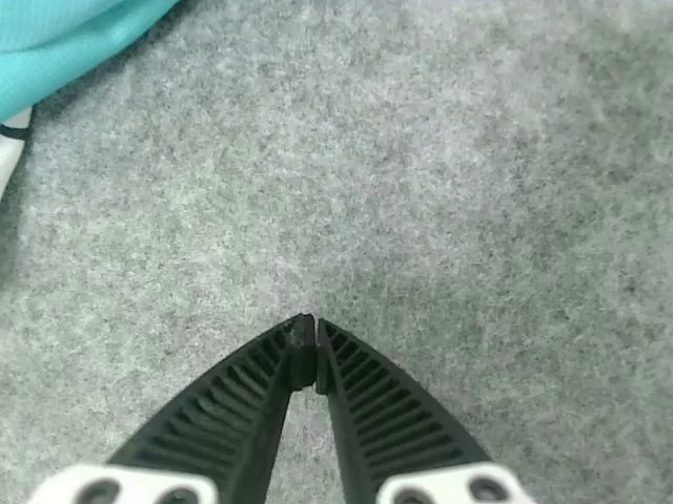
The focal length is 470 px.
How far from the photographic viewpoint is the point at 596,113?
0.444ft

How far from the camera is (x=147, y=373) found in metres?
0.141

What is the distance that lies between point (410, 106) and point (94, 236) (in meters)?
0.104

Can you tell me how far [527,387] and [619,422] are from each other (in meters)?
0.025

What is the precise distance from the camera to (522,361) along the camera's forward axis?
131 mm

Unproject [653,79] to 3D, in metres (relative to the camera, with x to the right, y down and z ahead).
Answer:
(0.087, -0.049, 0.135)

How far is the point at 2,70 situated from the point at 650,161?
0.178m

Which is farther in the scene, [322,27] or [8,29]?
[322,27]

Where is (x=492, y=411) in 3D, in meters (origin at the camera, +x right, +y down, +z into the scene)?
(0.040, 0.044, 0.130)

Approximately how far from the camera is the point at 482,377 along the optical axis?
13.2cm

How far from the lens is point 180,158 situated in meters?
0.146

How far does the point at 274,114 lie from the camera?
0.145 meters

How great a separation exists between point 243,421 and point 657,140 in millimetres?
131

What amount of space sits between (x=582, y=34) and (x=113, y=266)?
0.508 feet

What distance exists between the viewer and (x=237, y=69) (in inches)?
5.79

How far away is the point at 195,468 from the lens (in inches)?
2.98

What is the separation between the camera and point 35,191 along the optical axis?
150 mm

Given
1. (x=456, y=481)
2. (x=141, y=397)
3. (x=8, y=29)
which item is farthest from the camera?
(x=141, y=397)

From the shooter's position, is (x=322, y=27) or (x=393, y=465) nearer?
(x=393, y=465)

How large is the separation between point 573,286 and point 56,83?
0.157m

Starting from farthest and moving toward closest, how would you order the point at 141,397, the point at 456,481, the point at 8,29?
the point at 141,397 → the point at 8,29 → the point at 456,481

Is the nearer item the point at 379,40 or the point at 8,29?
the point at 8,29

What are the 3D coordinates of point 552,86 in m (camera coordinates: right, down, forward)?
(0.059, -0.048, 0.137)
